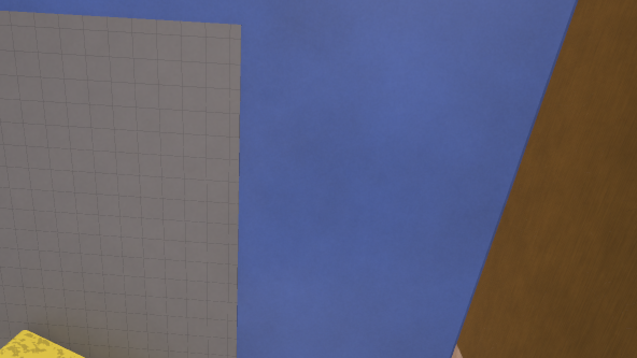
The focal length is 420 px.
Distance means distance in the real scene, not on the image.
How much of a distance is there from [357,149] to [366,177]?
0.013m

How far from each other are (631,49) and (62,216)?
0.748 m

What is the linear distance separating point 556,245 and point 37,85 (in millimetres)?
745

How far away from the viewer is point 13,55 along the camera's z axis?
6.75 inches

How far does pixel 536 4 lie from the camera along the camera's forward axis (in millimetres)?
163

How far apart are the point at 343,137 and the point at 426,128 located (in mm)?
34

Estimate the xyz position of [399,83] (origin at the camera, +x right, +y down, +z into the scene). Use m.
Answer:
(0.033, -0.039, 0.172)

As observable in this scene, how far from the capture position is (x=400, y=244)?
0.623 ft

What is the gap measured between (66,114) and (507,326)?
0.825m

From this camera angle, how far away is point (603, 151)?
0.640m

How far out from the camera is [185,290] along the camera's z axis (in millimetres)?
198

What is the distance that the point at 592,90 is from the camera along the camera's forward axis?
2.286 ft

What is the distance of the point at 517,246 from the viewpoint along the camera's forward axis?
820 mm

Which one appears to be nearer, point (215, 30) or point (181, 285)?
point (215, 30)

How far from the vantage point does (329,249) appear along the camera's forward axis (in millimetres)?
191

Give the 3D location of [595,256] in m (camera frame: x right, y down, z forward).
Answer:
(0.392, 0.110, 0.608)

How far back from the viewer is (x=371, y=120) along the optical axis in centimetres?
17.6

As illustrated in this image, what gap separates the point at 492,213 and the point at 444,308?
0.163 feet

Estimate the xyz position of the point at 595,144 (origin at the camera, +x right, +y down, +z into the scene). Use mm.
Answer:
(425, -53, 660)
